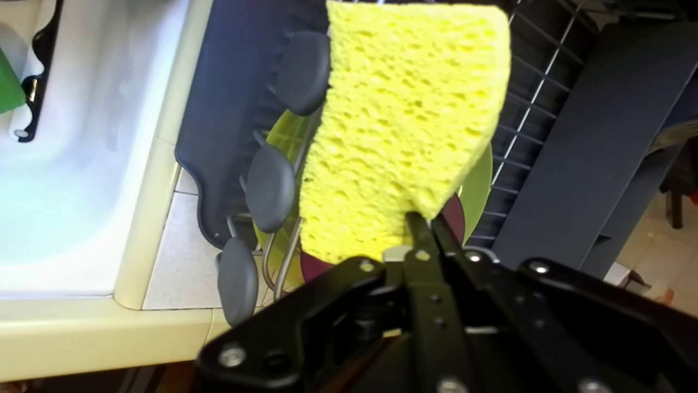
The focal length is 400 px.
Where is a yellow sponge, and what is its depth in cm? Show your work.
Pixel: (420, 55)
Opposite edges: (321, 121), (486, 145)
Apparent span = sqrt((486 - 321)^2 + (145 - 121)^2) = 167 px
Real span: about 6.7 cm
Distance = focal length * real span / apparent span = 400 * 6.7 / 167 = 16.0 cm
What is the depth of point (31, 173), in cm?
37.4
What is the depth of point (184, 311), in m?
0.352
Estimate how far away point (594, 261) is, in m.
0.415
